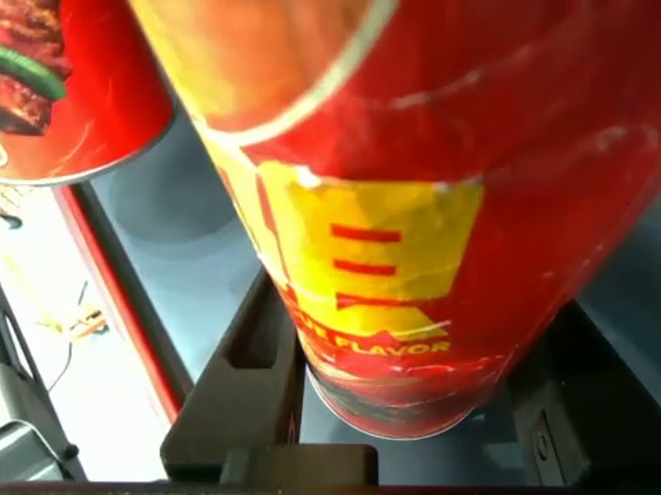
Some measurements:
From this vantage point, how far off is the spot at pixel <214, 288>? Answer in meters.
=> Roughly 0.189 m
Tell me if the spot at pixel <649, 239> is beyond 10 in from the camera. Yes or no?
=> No
